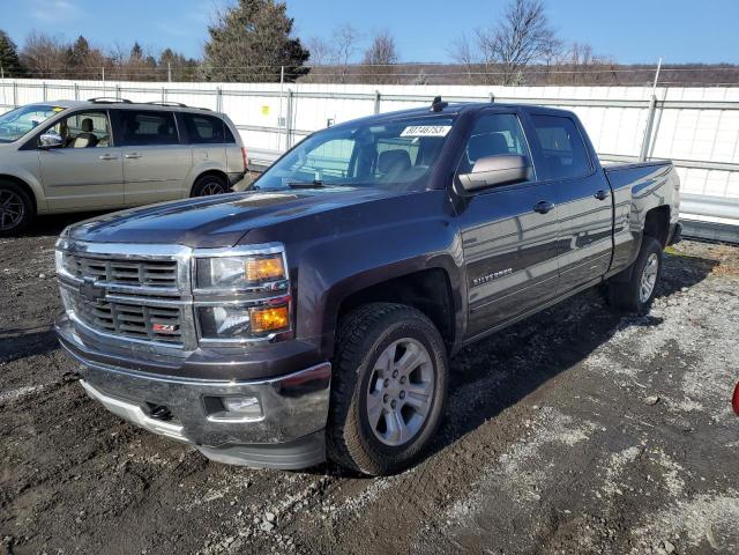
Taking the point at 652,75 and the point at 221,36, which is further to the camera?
the point at 221,36

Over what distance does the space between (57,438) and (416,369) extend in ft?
6.73

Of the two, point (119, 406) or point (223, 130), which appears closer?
point (119, 406)

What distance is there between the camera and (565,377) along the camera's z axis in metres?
4.20

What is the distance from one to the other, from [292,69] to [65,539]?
36933mm

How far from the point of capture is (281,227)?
8.04 ft

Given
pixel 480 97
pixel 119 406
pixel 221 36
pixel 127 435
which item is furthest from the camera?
pixel 221 36

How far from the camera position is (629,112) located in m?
11.4

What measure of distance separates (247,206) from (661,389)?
10.5ft

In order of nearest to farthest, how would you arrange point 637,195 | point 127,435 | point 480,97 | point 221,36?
point 127,435 < point 637,195 < point 480,97 < point 221,36

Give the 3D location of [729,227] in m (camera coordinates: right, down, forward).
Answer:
(5.66, -0.79, 8.90)

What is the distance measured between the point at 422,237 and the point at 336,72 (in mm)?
36156

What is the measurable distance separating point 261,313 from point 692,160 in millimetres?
11120

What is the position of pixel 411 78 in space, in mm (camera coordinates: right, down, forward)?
(2022, -9556, 27125)

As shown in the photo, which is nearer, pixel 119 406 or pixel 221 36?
pixel 119 406

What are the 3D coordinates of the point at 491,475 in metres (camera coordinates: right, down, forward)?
(0.64, 1.04, 2.96)

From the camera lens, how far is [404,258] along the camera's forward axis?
284 centimetres

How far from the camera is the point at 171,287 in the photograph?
94.7 inches

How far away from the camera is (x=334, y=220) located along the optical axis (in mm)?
2641

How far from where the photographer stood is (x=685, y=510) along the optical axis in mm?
2742

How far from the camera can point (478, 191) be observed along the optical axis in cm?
337

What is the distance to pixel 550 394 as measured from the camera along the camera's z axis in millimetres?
3912

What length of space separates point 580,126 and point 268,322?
3648mm
